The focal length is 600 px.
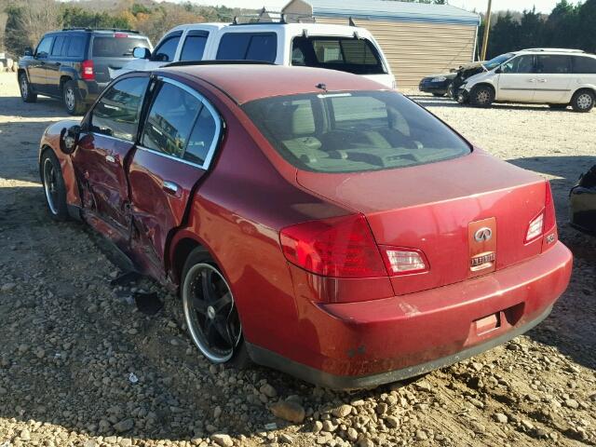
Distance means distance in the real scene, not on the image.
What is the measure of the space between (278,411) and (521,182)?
65.5 inches

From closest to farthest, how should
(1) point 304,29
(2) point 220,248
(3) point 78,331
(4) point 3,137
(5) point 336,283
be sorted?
1. (5) point 336,283
2. (2) point 220,248
3. (3) point 78,331
4. (1) point 304,29
5. (4) point 3,137

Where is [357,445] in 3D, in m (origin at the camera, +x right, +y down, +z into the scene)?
(0.27, 1.03, 2.78)

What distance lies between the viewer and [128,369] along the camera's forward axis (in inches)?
132

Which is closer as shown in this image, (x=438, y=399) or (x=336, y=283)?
(x=336, y=283)

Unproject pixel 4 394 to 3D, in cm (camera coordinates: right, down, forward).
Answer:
(-152, 89, 311)

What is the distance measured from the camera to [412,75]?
85.2 ft

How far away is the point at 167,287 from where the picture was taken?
3.80 meters

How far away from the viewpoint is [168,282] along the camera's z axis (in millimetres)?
3766

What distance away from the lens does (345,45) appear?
8070 mm

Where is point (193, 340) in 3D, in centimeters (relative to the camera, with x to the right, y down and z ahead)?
(-62, 69, 352)

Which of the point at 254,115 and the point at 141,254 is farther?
the point at 141,254

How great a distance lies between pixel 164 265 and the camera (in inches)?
146

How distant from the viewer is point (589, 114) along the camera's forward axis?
56.7 feet

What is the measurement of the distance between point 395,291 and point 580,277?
2709mm

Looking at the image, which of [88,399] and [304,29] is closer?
[88,399]

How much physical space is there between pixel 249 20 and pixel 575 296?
25.1 feet

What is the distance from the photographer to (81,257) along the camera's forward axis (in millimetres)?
4902

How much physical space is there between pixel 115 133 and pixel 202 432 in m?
2.43

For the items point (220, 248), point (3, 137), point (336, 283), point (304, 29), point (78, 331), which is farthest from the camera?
point (3, 137)

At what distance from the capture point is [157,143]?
3836 mm

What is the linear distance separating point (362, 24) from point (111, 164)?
22.0m

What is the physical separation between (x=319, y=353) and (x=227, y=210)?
85cm
